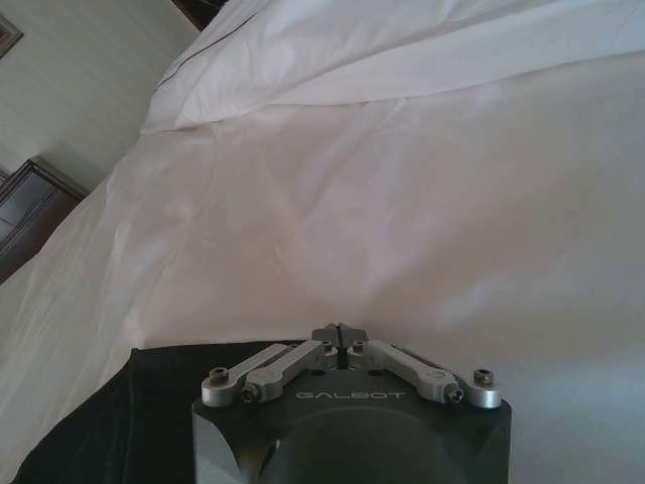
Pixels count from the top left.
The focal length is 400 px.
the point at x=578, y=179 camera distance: 163 mm
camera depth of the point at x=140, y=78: 3052 mm
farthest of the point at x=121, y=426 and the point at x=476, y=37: the point at x=121, y=426
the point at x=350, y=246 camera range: 237 mm
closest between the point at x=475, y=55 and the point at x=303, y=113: the point at x=475, y=55
